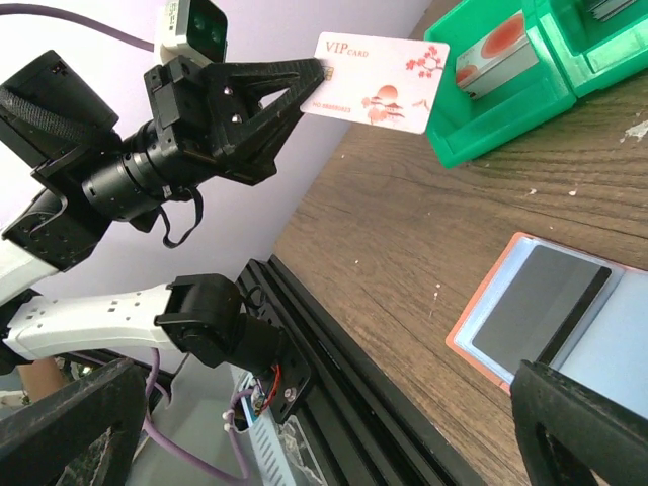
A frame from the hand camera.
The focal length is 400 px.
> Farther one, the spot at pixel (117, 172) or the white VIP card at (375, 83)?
That's the spot at pixel (117, 172).
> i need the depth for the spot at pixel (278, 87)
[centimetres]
The camera is 27.5 centimetres from the spot at pixel (278, 87).
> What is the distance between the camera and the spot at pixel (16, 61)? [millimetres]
I'd estimate 564 millimetres.
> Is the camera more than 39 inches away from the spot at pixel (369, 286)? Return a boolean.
false
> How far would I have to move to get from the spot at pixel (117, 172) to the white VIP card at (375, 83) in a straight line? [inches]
approx 7.7 inches
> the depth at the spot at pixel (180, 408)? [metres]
0.675 metres, roughly.
